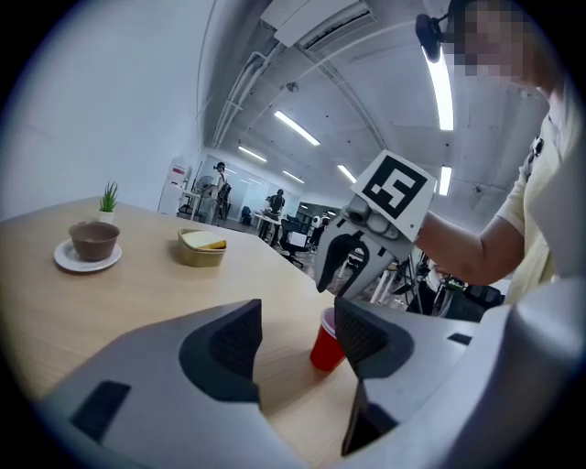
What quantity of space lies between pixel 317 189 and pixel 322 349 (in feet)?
19.701

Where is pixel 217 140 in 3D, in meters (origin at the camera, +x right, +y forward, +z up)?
(-2.820, 3.986, 3.290)

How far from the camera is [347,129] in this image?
2.909m

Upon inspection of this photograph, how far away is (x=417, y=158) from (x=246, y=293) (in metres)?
4.137

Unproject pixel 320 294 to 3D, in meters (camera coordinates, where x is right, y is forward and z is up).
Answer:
(0.073, 0.408, -0.193)

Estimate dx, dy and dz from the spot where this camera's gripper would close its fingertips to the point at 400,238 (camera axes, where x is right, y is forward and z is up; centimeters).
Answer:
(11.4, 3.1, 4.7)

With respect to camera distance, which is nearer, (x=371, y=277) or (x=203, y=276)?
(x=371, y=277)

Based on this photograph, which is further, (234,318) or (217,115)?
(217,115)

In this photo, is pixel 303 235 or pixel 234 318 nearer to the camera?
pixel 234 318

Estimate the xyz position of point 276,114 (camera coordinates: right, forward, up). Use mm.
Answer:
(-414, 2357, 2467)

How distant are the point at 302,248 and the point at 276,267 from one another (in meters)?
2.349

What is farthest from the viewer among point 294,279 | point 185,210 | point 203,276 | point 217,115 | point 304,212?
point 304,212

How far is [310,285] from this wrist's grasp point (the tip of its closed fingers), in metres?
0.375

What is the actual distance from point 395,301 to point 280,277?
340.8cm

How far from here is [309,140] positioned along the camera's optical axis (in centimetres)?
299.2

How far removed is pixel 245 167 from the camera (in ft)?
16.947

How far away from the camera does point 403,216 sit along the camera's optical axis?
0.393ft

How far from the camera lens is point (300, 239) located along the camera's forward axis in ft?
9.325

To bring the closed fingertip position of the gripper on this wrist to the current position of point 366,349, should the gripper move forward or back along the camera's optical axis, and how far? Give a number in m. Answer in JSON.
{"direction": "back", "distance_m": 0.056}

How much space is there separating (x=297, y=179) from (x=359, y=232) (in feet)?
19.851

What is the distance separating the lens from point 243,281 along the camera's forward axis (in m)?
0.331

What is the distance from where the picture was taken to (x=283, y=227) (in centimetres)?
317.3

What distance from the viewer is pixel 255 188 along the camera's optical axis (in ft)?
17.505

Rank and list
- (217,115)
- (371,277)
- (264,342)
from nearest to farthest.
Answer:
(371,277)
(264,342)
(217,115)

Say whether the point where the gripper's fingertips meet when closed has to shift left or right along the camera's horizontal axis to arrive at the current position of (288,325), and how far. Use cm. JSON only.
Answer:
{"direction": "left", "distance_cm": 2.3}

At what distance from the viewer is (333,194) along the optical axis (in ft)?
17.769

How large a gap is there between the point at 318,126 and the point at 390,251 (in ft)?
13.709
